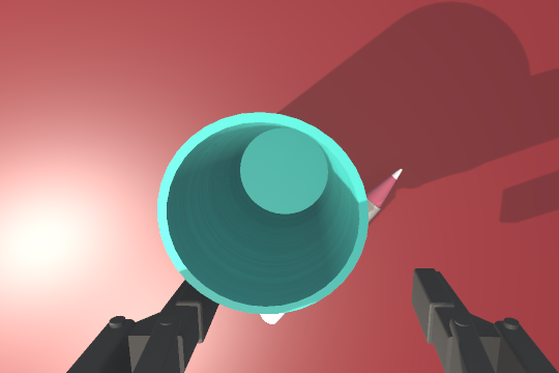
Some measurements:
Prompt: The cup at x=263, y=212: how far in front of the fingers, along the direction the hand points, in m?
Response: About 0.042 m.

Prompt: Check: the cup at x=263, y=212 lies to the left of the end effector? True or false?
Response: True.

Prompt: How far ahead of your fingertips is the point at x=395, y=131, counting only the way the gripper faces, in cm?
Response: It's 5.0 cm.

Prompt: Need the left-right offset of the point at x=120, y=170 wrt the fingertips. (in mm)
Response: About 95 mm left, I think.

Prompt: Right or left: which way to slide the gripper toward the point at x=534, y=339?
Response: Easy: right.

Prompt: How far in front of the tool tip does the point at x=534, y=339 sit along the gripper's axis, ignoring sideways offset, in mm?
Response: That'd be 47 mm.

